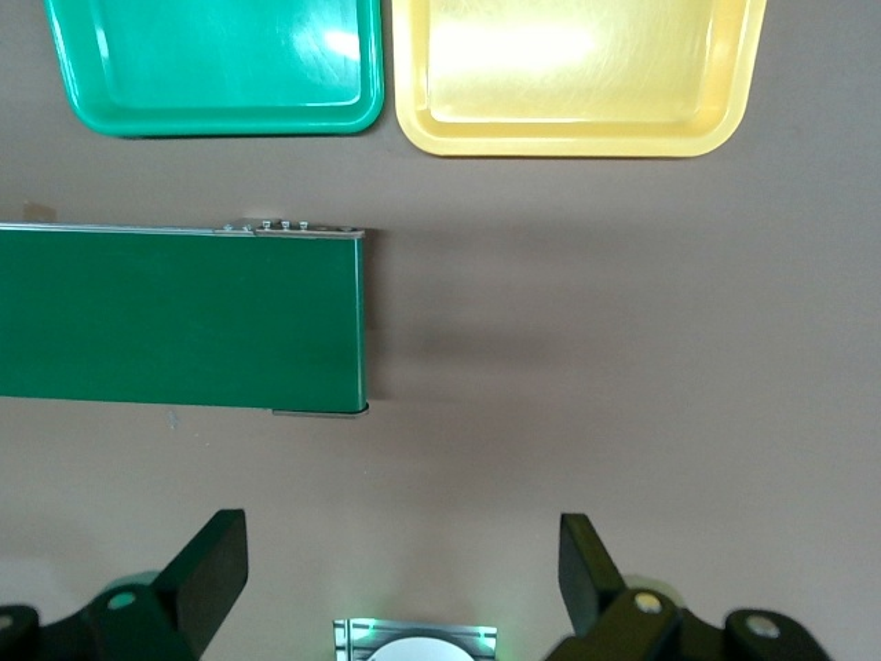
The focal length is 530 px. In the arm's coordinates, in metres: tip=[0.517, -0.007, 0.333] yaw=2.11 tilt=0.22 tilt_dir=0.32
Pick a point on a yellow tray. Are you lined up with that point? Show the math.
Yellow tray: at (497, 76)
Where the gripper would land: (445, 276)
Gap right in the picture ≈ 0.043 m
Gap up in the picture ≈ 0.163 m
Picture right, in the arm's axes = (cos(yaw), sin(yaw)) = (cos(2.11), sin(2.11)) = (-0.513, 0.858)
Picture up, in the arm's axes = (-sin(yaw), cos(yaw)) = (-0.858, -0.513)
Move = gap right * picture right + gap up * picture up = 0.043 * (-0.513, 0.858) + 0.163 * (-0.858, -0.513) = (-0.162, -0.047) m
Target = tip + move = (0.517, -0.007) + (-0.162, -0.047) = (0.355, -0.054) m
Length of the move = sqrt((-0.162)^2 + (-0.047)^2) = 0.169 m
Lined up (within 0.02 m)? 0.169 >= 0.02, so no
